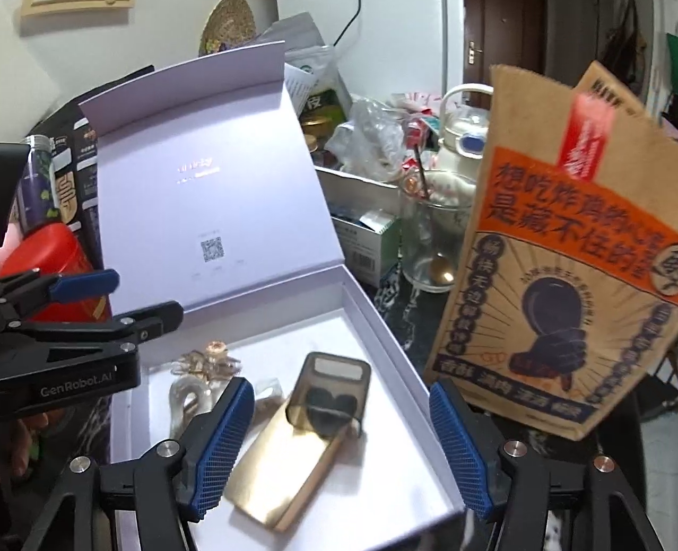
Q1. Give the depth of the gold case located at (290, 464) relative to the camera. In cm, please.
A1. 17.6 cm

Q2. Tell me if the spot at (356, 125) is beyond 50 cm from the camera.
A2. no

Q3. Less than 30 cm between the lens and the box located at (391, 358)?
A3. yes

Q4. distance the brown paper bag located at (588, 262) and the spot at (566, 405)
In cm, please.
A4. 12.1 cm

Q5. Which one's nearer, the brown paper bag located at (588, 262) or the spot at (292, 528)?
A5. the brown paper bag located at (588, 262)

Q6. What's the depth to the spot at (566, 405) in cm?
A6. 18.2 cm

Q7. When you look at this picture and think about how far things are from the camera, which would you say is nearer, the spot at (383, 464) or the spot at (115, 151)?
A7. the spot at (383, 464)

